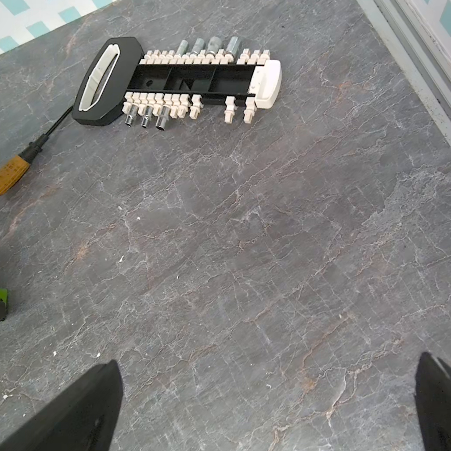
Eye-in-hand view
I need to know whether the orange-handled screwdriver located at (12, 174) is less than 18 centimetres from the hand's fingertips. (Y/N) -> N
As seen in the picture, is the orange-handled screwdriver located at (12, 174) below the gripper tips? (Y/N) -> N
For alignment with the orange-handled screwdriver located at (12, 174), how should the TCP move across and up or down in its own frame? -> 32.3 centimetres left / 3.4 centimetres down
